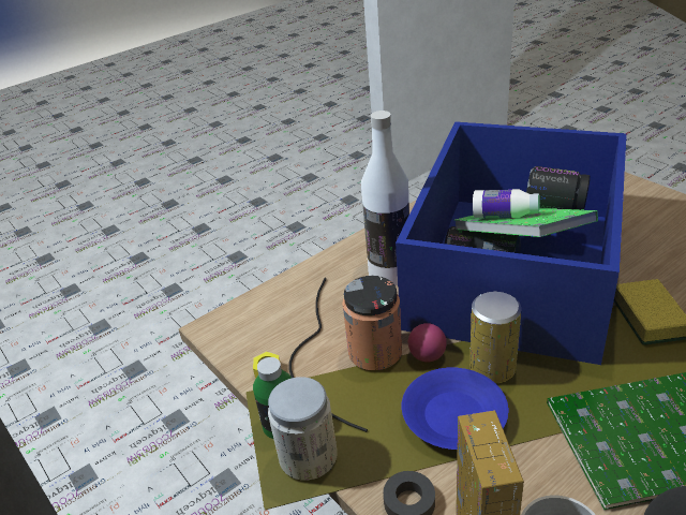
Input: How much farther from the viewer is the surface at (601, 233) than the surface at (289, 358) (centimetres)?
Output: The surface at (601, 233) sits deeper in the scene than the surface at (289, 358), by 18.1 cm.
Input: Estimate depth: the ball @ (427, 342). In centimetres, please.
Output: The camera's distance to the ball @ (427, 342) comes out to 96.7 cm.
Input: Give me the range from the camera to the jar @ (558, 188). In centimetres, please.
Output: The jar @ (558, 188) lies at roughly 111.3 cm from the camera.
Input: How do the surface at (657, 212) and the surface at (423, 418) compare, which is closer to the camera?
Output: Of the surface at (423, 418) and the surface at (657, 212), the one nearer the lens is the surface at (423, 418).
Input: Where along the depth axis is the surface at (649, 235), counting from the camera (centimetres)?
Output: In camera coordinates, the surface at (649, 235) has a depth of 120.6 cm.
